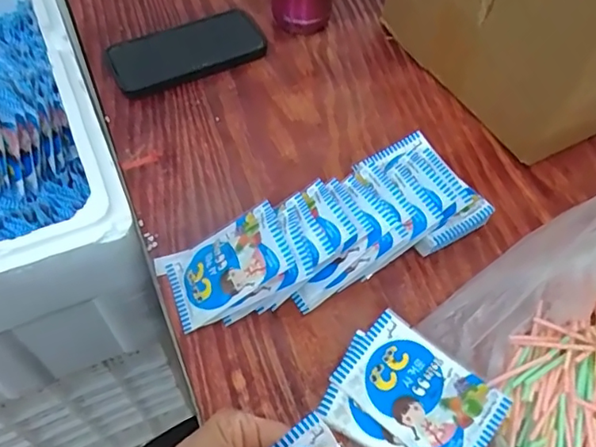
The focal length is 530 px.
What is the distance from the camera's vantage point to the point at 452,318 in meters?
0.41

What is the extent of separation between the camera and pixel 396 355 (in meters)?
0.39

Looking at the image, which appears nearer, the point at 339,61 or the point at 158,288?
the point at 158,288

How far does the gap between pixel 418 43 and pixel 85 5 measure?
15.20 inches

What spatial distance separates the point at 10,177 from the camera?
603 millimetres

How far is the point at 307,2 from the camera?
1.972 feet

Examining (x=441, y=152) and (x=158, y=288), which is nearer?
(x=158, y=288)

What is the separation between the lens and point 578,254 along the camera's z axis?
0.38 m

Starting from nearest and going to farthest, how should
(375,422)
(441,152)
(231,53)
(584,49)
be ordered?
(375,422) → (584,49) → (441,152) → (231,53)

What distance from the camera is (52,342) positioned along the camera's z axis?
53.0 cm

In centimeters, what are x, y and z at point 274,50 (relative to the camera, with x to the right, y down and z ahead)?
(-2.7, -19.9, 61.3)

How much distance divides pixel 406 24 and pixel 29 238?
0.44 m

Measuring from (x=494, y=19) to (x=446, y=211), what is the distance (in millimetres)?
187

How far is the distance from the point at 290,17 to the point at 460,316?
394mm

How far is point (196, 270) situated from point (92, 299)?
14.3 centimetres

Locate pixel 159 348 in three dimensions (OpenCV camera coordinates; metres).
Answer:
(-0.183, 0.165, 0.706)

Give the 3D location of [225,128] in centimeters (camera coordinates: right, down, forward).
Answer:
(-7.4, -9.7, 54.8)

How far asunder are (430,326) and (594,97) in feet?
0.83

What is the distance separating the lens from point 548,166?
52.7cm

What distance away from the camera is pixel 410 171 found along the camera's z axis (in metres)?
0.45

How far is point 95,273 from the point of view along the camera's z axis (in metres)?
0.48

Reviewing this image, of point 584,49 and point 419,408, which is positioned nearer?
point 419,408

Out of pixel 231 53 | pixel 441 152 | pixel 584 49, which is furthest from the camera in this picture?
pixel 231 53
